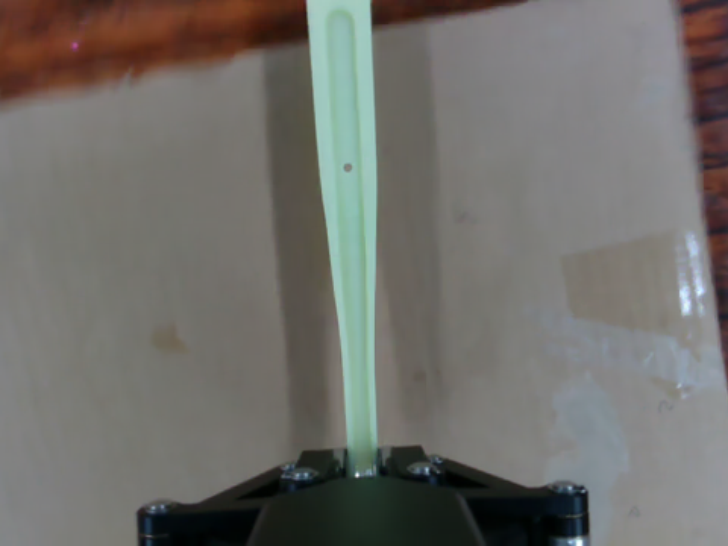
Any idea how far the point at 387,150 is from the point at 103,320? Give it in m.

about 0.138 m

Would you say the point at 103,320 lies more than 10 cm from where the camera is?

yes

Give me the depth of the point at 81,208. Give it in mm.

about 284 mm

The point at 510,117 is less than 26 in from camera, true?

yes

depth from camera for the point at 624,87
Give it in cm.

about 29.0 cm

